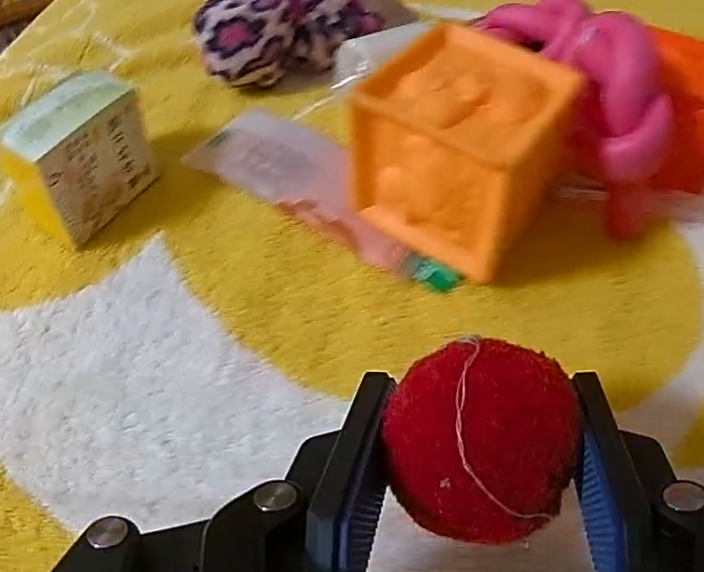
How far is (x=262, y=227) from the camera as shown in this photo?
208mm

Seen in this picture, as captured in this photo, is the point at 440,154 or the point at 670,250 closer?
the point at 440,154

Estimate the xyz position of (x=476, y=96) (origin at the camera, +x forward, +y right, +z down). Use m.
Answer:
(0.152, 0.034, -0.054)

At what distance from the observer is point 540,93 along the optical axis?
15.3cm

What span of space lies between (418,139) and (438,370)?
0.075 metres

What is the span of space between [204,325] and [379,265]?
0.061 meters

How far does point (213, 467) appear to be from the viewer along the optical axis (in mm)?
151

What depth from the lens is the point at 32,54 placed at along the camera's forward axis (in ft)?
1.071

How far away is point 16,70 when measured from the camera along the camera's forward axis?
31.0 cm

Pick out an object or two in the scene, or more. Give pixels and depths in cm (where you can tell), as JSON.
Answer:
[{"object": "yellow towel", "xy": [147, 358], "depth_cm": 17.6}, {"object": "yellow-green box", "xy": [87, 153], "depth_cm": 19.2}, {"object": "flat pink packet", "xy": [287, 172], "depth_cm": 21.2}, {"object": "leopard plush", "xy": [273, 33], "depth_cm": 24.2}, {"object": "fuzzy red ball", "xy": [480, 442], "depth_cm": 9.0}, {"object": "pink rope toy", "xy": [613, 88]}]

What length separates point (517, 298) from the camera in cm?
17.9

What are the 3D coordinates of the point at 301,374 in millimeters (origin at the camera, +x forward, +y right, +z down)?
(168, -15, 26)

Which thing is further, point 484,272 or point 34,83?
point 34,83

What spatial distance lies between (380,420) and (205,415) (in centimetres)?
7.6

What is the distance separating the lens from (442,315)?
177 millimetres

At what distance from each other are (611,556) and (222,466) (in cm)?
10.9

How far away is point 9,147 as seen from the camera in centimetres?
18.3

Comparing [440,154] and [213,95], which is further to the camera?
[213,95]
